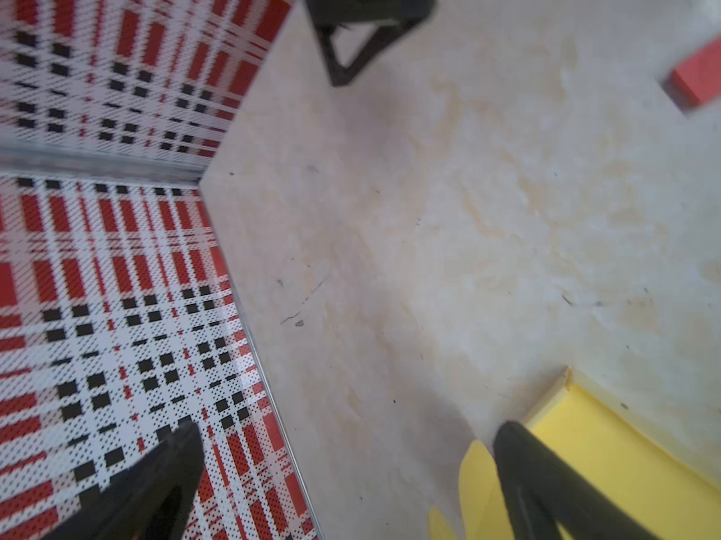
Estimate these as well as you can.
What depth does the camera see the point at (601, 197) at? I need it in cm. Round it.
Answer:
26 centimetres.
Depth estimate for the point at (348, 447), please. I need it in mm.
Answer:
473 millimetres.
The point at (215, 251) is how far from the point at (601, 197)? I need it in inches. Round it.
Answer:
27 inches.
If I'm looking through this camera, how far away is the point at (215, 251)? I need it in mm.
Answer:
680 millimetres.
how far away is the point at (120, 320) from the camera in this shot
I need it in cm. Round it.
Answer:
51 centimetres.
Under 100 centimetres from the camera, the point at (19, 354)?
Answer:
Yes.
